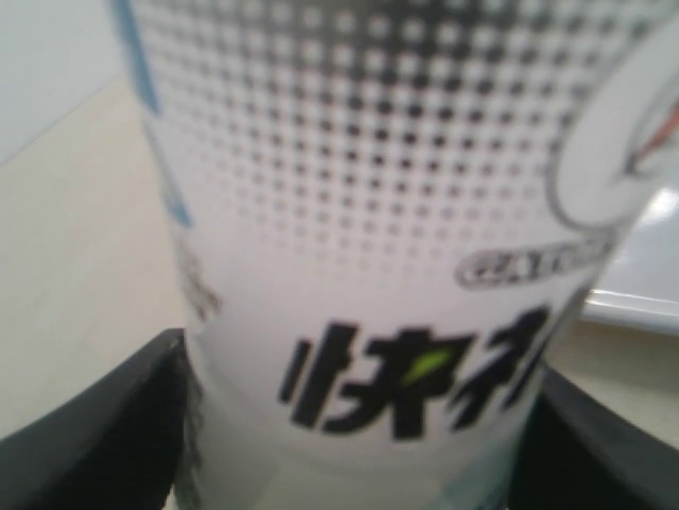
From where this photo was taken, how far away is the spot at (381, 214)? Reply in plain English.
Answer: In this image, the depth of the spot at (381, 214) is roughly 4.8 cm.
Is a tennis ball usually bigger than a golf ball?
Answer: Yes, a tennis ball is bigger than a golf ball.
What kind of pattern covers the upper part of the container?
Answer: It has rows of small dark dots on a white background.
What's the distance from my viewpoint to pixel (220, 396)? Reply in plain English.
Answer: From where the picture was taken, pixel (220, 396) is about 7.1 cm away.
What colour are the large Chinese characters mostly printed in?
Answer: Mostly black
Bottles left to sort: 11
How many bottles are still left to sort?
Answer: 11 bottles
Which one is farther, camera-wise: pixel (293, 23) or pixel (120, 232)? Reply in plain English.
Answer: Checking pixel (293, 23) against pixel (120, 232), the farther from the camera turns out to be pixel (120, 232).
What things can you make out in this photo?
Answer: A printed white container, dark gripper fingers, a pale surface and a whitish object behind
